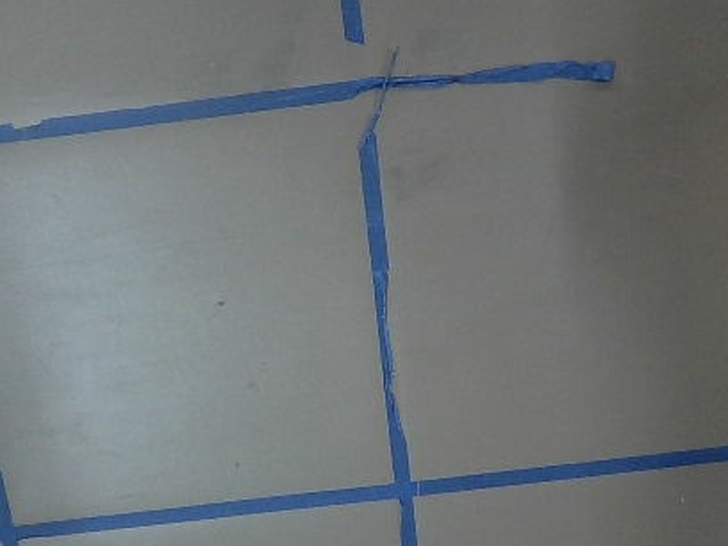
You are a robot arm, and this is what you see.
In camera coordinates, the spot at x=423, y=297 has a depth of 47.1 centimetres.
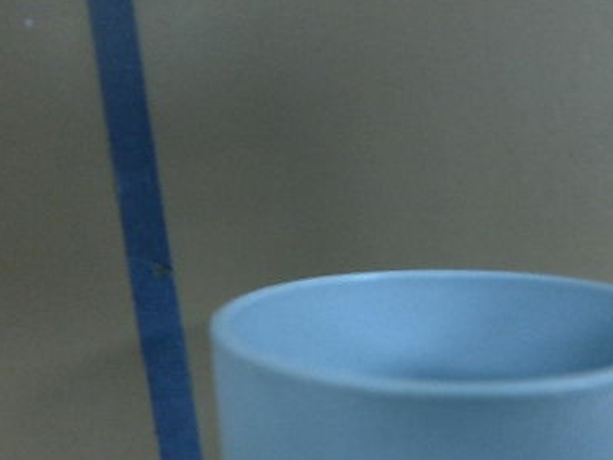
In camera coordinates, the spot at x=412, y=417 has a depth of 10.6 centimetres.
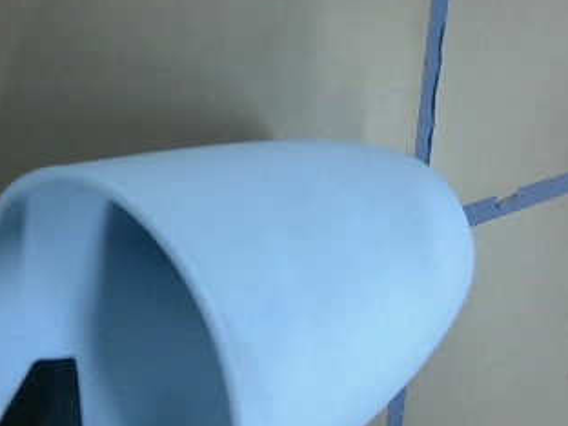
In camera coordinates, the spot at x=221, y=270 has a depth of 14.1 centimetres.
